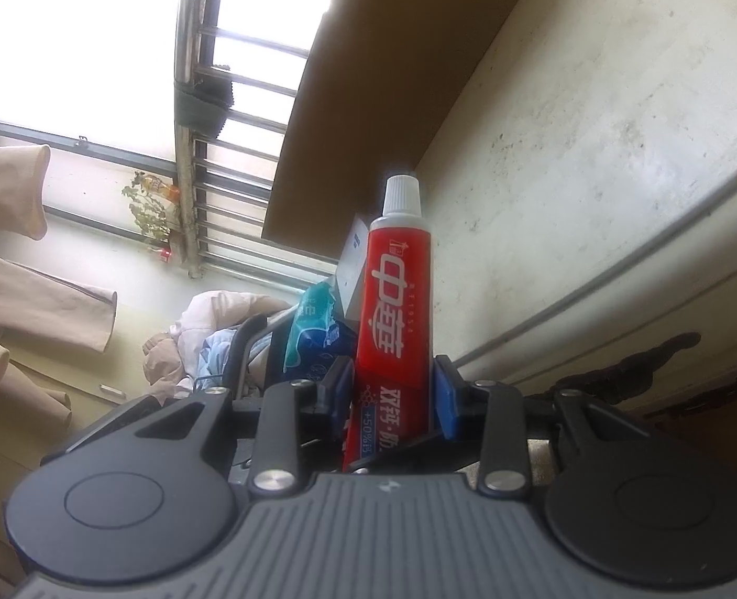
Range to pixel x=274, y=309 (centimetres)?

about 104cm

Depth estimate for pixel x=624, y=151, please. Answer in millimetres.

about 108mm

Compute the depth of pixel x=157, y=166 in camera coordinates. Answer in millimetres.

about 1350mm

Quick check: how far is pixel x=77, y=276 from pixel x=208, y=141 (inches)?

about 48in

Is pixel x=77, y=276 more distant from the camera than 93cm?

yes

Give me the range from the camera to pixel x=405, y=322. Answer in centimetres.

about 12cm

